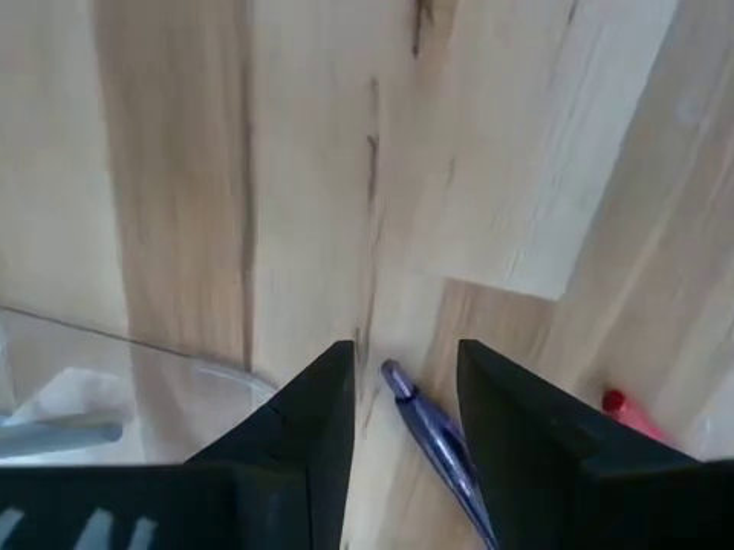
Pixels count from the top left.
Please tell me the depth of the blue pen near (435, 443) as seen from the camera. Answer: 16.1 cm
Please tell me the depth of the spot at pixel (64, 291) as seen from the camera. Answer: 16.7 cm
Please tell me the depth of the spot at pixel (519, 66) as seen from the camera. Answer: 11.5 cm
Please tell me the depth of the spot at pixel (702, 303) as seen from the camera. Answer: 13.4 cm
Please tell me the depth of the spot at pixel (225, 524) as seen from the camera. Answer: 3.5 cm
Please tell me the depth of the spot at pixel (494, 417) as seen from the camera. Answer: 8.2 cm
